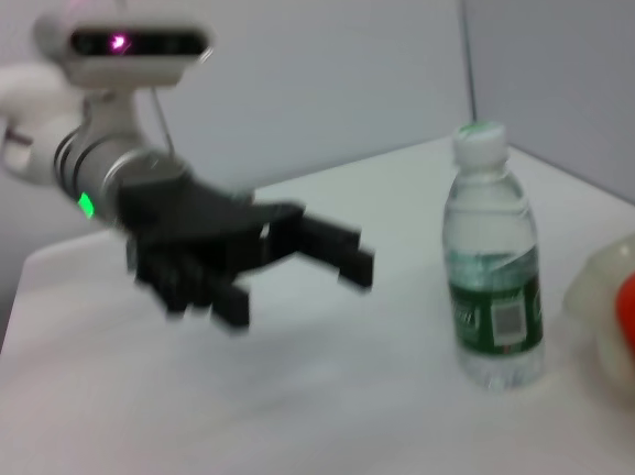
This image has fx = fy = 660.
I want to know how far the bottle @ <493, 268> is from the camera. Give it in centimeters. I'd say 40.8 cm.
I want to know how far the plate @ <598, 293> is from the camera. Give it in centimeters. I'd say 45.6 cm.
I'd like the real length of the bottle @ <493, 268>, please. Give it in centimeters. Roughly 17.8 cm at its longest.
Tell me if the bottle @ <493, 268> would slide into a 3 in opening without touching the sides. yep
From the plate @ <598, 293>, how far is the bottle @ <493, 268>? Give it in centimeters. Straight line: 9.6 cm.
